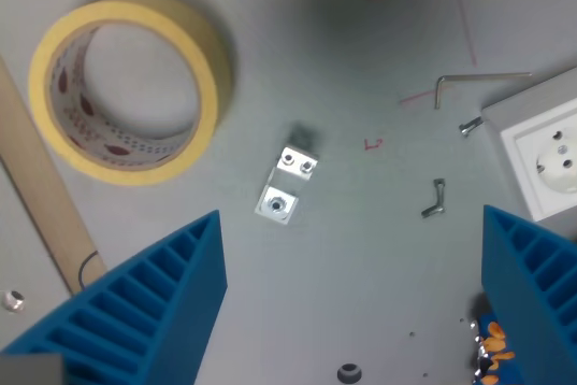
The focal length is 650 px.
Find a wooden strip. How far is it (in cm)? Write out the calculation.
Position in the image: (27, 160)
Edges: (16, 186), (54, 167)
Apparent size = √((54 - 16)² + (186 - 167)²) = 42 px
Physical size ≈ 2.9 cm
Distance from the camera = focal length × physical size / apparent size = 650 × 2.9 / 42 = 44.9 cm
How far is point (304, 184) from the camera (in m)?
0.392
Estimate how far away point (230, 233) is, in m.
0.438
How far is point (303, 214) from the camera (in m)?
0.434
